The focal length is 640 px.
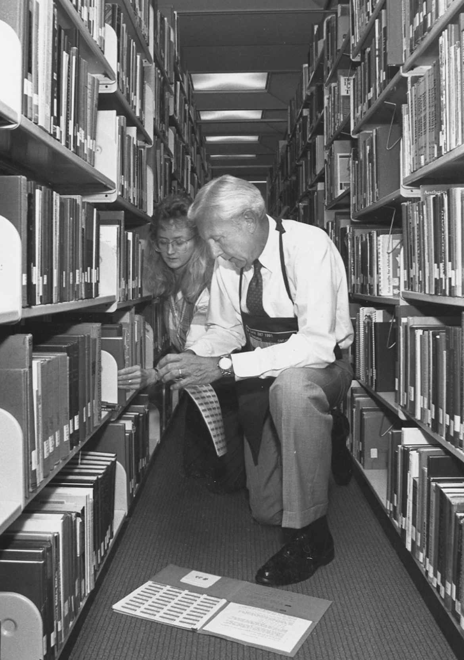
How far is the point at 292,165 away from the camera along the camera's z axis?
5.88 m

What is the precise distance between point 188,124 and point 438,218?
4.27 m

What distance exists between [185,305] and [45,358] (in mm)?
1512

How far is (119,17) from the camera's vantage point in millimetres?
2174

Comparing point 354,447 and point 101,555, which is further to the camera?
point 354,447

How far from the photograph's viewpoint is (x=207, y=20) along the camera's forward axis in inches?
191

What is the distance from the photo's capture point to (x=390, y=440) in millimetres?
2049

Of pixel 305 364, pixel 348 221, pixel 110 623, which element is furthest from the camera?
pixel 348 221

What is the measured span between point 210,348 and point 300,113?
3.51 metres

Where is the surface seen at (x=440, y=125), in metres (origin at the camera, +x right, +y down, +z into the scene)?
(0.50, -0.49, 1.54)

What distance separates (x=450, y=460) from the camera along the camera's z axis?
164cm

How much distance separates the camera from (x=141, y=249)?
2602 mm

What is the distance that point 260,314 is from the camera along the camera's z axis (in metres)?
2.08

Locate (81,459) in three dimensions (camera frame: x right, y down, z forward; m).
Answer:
(-0.43, 0.37, 1.85)

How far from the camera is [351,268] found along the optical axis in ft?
9.55

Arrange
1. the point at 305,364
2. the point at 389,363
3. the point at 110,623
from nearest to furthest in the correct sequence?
the point at 110,623 → the point at 305,364 → the point at 389,363

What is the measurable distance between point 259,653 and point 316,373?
76 cm

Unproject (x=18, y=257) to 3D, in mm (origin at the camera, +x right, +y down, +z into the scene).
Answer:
(-364, -125, 1096)

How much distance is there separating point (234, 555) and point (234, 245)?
923 millimetres

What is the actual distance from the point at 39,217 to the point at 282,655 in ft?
3.42

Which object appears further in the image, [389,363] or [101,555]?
[389,363]

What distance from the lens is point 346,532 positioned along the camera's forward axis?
2.06 metres

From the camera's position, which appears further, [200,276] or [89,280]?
[200,276]
